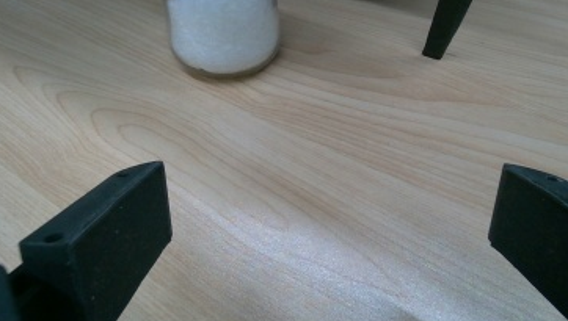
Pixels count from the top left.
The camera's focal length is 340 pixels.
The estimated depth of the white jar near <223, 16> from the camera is 0.16 m.
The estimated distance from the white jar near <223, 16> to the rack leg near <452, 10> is 0.13 m.
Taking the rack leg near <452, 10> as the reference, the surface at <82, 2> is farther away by 0.06 m.
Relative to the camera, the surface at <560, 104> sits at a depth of 0.17 m.
